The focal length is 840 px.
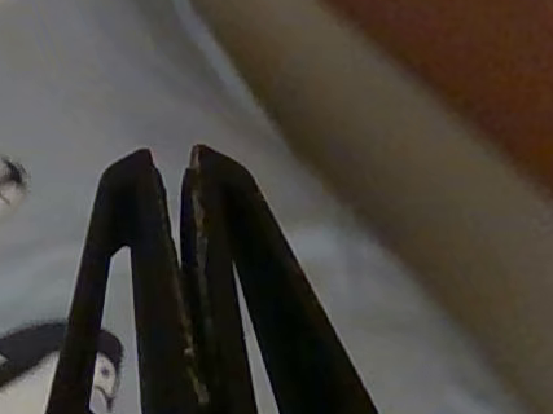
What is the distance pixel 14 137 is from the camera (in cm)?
47.7

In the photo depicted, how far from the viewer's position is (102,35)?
0.53 metres

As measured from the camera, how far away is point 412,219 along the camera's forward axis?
606 millimetres

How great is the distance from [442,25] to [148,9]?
7.51 inches

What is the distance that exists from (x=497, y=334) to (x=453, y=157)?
12.2cm

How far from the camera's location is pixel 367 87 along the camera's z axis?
59.5 cm

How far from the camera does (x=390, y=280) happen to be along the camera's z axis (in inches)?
17.93

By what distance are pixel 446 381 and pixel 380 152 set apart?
221 millimetres

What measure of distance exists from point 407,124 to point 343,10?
88mm

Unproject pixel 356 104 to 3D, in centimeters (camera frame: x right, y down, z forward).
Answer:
(5.4, -7.2, 61.0)

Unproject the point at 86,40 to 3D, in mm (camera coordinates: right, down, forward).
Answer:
(-123, -108, 530)

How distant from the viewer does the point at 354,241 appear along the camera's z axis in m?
0.47

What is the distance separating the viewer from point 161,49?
1.767 feet

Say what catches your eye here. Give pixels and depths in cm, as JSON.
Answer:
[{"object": "penguin pillow", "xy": [90, 89], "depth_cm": 49.9}]

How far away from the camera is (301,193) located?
48.2 cm
